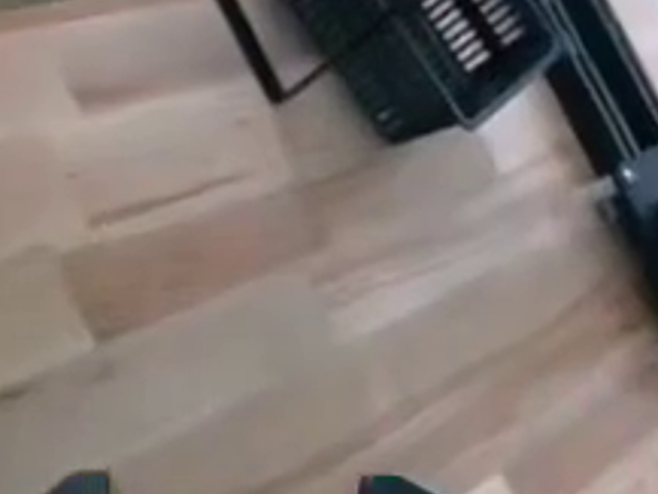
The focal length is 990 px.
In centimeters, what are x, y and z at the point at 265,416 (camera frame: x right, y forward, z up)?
(-2.7, 41.3, -7.2)

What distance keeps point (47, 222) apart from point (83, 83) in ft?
0.236

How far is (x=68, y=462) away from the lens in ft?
1.134

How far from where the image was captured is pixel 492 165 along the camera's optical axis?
1.927 ft

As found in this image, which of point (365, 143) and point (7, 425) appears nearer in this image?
point (7, 425)

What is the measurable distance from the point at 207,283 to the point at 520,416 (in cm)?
19.2

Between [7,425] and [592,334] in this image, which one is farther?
[592,334]

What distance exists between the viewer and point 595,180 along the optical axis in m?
0.644

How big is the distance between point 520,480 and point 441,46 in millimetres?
247

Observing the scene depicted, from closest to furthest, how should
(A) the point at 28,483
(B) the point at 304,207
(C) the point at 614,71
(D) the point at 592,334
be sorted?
1. (A) the point at 28,483
2. (B) the point at 304,207
3. (D) the point at 592,334
4. (C) the point at 614,71

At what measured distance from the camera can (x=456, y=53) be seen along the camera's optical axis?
1.936 ft

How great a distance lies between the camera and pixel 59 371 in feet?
1.173

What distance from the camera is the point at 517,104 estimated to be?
62.9cm

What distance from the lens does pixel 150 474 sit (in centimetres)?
36.6

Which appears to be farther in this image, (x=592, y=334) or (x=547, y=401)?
(x=592, y=334)

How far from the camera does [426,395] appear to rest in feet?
1.576

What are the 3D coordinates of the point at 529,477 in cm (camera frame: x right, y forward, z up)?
(9.9, 50.7, -11.6)

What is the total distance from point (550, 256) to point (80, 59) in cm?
29.9

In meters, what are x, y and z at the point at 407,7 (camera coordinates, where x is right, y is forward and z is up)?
(0.035, 0.491, 0.112)

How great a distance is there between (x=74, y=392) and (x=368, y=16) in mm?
246

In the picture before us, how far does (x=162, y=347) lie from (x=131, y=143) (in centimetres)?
9.2

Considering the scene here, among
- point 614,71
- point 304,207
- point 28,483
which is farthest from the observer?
point 614,71

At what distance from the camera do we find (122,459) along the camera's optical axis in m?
0.360
